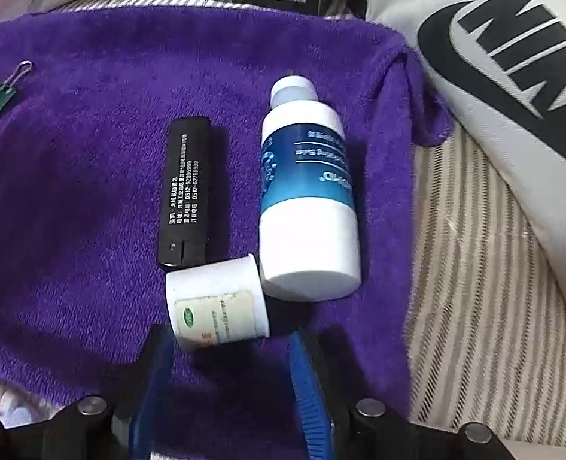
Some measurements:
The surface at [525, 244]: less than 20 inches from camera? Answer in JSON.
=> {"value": true}
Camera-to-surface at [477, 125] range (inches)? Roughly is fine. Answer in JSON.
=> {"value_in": 7}
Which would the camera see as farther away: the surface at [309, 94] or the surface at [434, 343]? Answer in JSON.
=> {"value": "surface at [309, 94]"}
